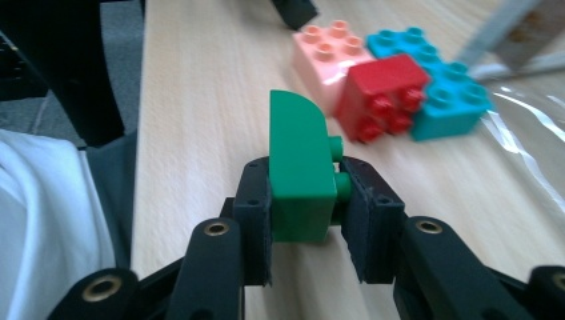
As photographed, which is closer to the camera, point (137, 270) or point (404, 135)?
point (137, 270)

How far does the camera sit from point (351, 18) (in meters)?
0.204

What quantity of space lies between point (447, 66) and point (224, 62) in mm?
119

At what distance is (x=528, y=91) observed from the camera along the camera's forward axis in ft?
0.522

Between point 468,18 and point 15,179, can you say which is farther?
point 468,18

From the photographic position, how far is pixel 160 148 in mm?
136

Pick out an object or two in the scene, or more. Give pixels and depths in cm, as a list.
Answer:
- green brick (300,167): 8.5 cm

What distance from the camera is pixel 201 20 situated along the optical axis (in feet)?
0.647

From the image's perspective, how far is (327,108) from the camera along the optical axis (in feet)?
0.472

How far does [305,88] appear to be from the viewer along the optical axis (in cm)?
16.0

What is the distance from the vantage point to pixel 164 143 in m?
0.138

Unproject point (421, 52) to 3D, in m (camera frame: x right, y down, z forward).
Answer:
(0.070, -0.054, 0.144)

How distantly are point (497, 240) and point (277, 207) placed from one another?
9.3cm

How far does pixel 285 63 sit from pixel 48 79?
29.8 cm

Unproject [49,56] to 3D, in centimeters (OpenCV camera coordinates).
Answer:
(-23.6, -10.5, 29.3)

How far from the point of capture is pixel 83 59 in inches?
12.05

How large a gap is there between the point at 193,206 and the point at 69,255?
0.281ft

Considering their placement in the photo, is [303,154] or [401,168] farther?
[401,168]
